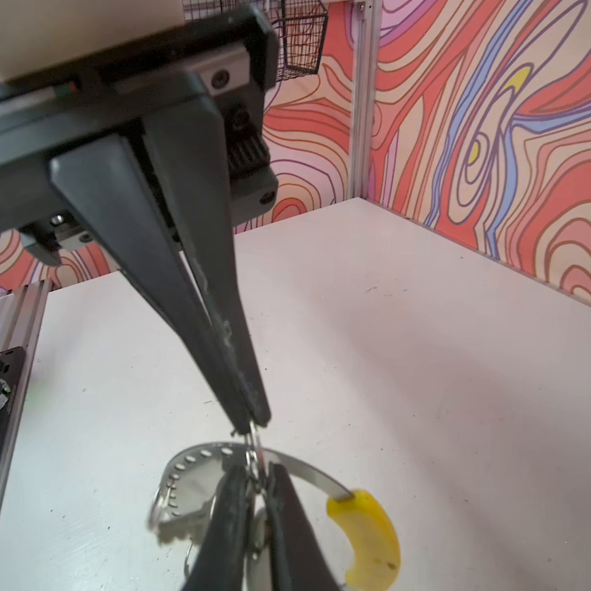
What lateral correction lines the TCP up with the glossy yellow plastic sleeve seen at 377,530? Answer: 0.041 meters to the right
